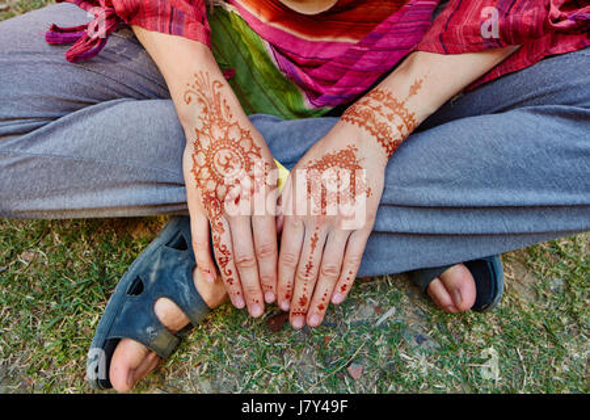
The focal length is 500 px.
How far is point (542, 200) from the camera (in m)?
0.432
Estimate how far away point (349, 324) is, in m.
0.525
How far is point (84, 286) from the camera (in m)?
0.539
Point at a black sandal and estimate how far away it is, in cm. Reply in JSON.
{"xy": [143, 298], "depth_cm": 49.3}
